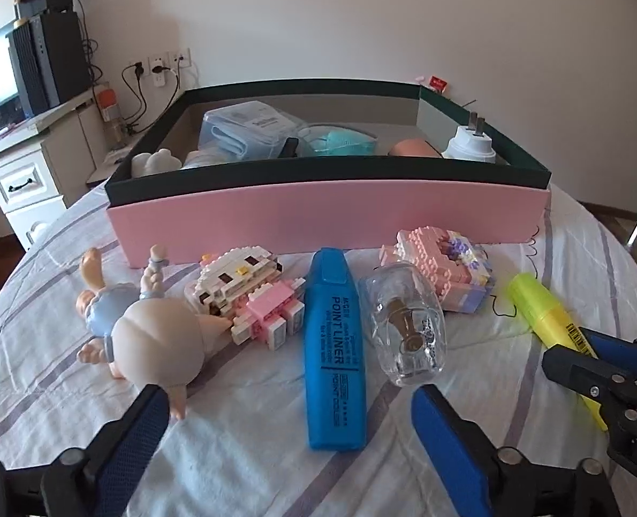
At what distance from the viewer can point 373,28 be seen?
1.084 meters

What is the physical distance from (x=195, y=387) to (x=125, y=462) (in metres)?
0.060

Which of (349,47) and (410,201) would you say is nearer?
(410,201)

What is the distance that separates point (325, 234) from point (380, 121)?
0.824ft

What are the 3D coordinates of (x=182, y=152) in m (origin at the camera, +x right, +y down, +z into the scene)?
(-0.120, -0.099, 0.270)

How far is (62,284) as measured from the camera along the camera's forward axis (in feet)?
0.531

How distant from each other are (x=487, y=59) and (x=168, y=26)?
1358 mm

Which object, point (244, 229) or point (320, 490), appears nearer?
point (320, 490)

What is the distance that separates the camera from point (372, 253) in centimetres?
19.4

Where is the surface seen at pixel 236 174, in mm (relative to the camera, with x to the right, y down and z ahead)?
(-40, -43, 157)

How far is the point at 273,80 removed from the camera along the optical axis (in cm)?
32.9

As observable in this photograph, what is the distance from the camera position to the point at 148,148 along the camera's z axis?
207 millimetres

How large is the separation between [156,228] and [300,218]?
0.080 m

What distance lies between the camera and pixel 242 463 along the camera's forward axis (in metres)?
0.099

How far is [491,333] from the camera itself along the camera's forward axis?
0.150 m

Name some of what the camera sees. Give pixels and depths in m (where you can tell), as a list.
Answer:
- pink box (328, 213): 0.177 m
- pig doll (151, 336): 0.106 m
- blue highlighter (332, 346): 0.127 m
- clear glass bottle (408, 330)
- pastel brick block (446, 266): 0.153 m

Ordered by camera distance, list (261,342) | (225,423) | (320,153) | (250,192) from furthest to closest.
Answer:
1. (320,153)
2. (250,192)
3. (261,342)
4. (225,423)

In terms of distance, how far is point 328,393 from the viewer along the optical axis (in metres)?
0.113
